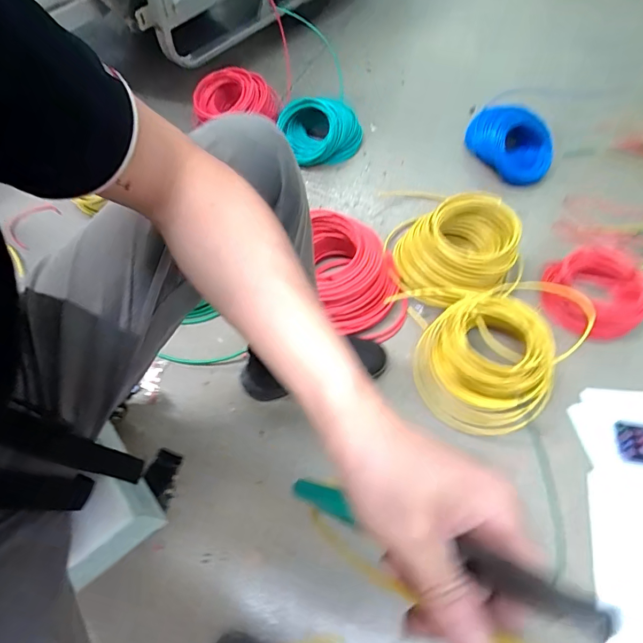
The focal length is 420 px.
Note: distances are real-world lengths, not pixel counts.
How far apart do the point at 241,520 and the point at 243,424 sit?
0.16 metres

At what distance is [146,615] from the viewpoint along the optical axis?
616 millimetres

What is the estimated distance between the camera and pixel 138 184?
290 millimetres

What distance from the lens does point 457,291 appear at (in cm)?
85.6

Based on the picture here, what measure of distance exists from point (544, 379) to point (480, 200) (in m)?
0.39

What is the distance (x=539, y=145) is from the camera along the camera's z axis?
1.12 metres

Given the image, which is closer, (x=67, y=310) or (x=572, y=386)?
(x=67, y=310)

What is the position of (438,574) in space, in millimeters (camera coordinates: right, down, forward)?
(54, 117, 191)

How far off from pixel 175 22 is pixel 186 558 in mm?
1124

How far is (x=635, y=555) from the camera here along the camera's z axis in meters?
0.68

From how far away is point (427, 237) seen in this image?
0.85 m

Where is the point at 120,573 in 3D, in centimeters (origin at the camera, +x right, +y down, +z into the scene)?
(-31.4, 39.2, 63.6)

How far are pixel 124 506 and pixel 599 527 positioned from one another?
74.5cm

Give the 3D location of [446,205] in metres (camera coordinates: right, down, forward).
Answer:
(0.270, -0.251, 0.918)

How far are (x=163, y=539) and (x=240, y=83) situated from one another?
1.02m

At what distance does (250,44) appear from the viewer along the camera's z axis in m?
1.19

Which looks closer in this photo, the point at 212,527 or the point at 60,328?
the point at 60,328

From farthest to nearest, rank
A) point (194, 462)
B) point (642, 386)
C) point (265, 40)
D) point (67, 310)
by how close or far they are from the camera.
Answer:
point (265, 40) → point (642, 386) → point (194, 462) → point (67, 310)

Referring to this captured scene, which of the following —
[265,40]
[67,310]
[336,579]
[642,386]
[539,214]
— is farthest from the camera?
[265,40]

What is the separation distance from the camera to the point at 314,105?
107.1 cm

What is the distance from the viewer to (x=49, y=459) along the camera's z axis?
42.0cm

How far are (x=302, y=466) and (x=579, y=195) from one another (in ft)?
2.75

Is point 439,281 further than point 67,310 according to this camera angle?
Yes
